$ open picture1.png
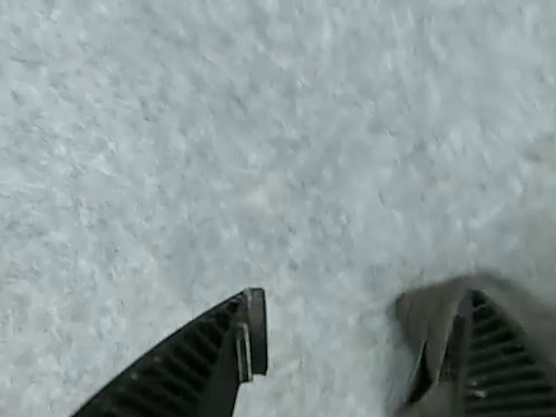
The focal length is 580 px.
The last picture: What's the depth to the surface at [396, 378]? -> around 9.8 inches
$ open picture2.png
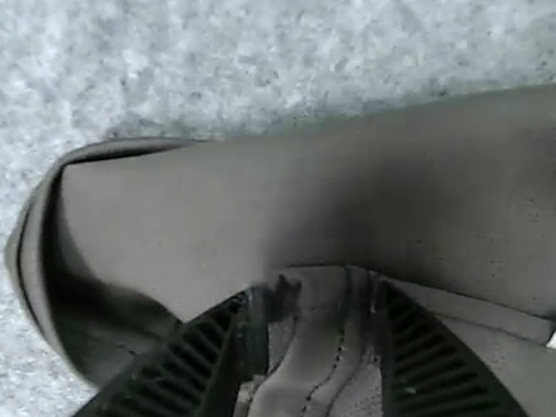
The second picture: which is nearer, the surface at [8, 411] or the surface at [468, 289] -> the surface at [468, 289]
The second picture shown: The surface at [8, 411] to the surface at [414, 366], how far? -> around 5.8 inches
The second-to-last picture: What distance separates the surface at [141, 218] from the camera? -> around 9.3 inches
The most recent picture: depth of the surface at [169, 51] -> around 4.8 inches
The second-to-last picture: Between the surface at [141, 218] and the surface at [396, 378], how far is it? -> around 5.0 inches
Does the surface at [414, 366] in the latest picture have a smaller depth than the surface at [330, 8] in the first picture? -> yes
